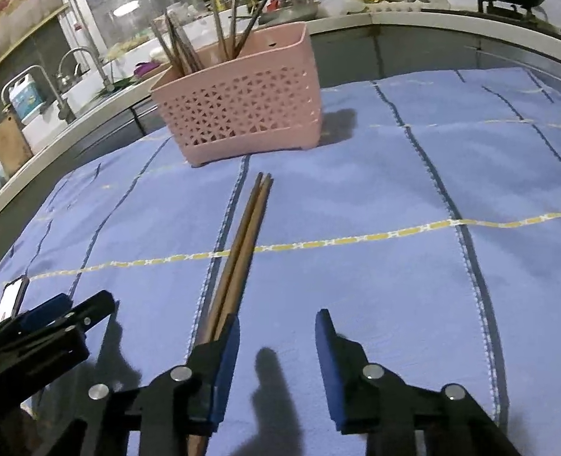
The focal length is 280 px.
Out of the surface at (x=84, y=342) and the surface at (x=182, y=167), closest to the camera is the surface at (x=84, y=342).
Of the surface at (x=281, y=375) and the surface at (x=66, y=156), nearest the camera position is the surface at (x=281, y=375).
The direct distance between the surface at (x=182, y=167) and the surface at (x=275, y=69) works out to 6 inches.
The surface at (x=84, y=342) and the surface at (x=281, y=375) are 4 inches apart.
